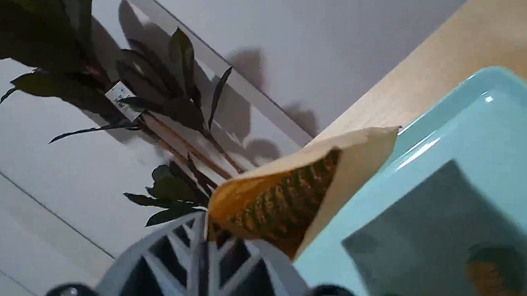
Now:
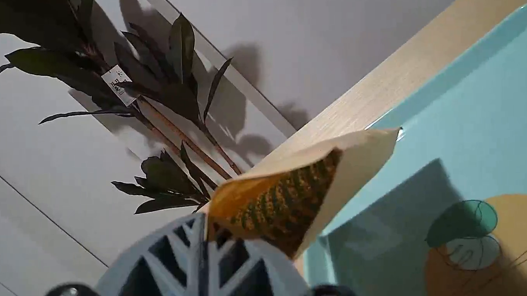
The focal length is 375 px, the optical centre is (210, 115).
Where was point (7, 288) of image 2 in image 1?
[33, 295]
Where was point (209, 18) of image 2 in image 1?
[210, 23]
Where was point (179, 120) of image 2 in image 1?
[184, 131]
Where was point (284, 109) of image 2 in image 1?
[290, 111]
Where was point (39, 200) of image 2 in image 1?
[58, 209]
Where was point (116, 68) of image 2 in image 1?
[118, 85]
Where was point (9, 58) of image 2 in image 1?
[14, 83]
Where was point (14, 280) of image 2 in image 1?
[40, 287]
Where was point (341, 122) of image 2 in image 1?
hidden
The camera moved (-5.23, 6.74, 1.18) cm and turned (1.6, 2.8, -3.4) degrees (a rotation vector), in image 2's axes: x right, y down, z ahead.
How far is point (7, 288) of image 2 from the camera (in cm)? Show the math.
Match in image 1: (33, 295)
Lens distortion: too large to triangulate
Estimated depth ~ 194.0 cm
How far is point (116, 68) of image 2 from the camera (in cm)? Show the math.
Match in image 1: (118, 85)
Lens distortion: small
With the camera's turn undone = (118, 85) rotated by (-1.6, -2.8, 3.4) degrees = (100, 89)
Shift in y = 89 - 68 = 21 px
Pixels from centre = 89 - 115 = -26 px
Depth = (focal length * move down - pixels from centre * move ahead) / shift = (375 * 6.74 - (-26) * 1.18) / 21 = (2527.5 - (-30.68)) / 21 = 2558.18 / 21 = 121.8 cm
